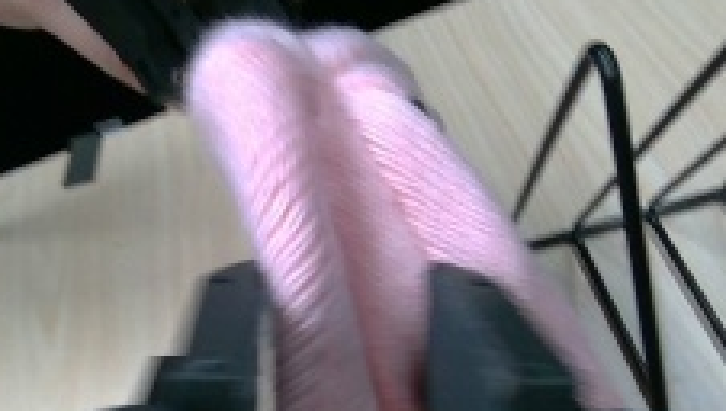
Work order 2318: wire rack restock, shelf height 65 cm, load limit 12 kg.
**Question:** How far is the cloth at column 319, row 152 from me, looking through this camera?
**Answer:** Its depth is about 13.1cm.

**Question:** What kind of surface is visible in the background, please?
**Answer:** A light wood-grain surface

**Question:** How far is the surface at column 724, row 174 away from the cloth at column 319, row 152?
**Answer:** Just about 25.2cm.

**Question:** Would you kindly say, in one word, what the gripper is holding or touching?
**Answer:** Fabric

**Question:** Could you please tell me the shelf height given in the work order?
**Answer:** 65 cm

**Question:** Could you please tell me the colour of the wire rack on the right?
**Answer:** The wire rack is black.

